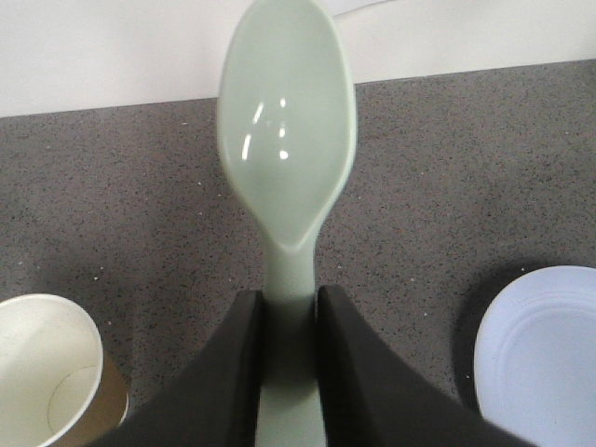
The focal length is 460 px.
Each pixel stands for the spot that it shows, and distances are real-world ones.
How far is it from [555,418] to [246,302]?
0.370 m

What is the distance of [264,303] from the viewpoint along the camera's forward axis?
109 millimetres

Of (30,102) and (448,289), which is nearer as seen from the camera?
(448,289)

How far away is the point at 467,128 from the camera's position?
1.744 feet

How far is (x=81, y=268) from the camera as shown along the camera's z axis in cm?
41.5

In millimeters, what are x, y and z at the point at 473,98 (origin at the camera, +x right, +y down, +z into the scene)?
(223, -129, 556)

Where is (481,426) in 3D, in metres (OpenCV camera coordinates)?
(0.026, 0.030, 0.063)

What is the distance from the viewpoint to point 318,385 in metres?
0.111

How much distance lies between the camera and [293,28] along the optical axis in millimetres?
117

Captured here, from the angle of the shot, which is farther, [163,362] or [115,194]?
[115,194]

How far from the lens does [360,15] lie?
476mm

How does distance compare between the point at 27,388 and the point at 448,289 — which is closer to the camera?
the point at 27,388

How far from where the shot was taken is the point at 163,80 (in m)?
0.497

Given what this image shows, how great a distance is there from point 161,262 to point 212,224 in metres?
0.059

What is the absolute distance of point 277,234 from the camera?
11.0cm

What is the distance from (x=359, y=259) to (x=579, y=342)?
197 millimetres

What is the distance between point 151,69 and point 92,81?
0.202 ft

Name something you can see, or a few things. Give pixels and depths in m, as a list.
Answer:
- mint-green spoon [288, 130]: 0.115 m
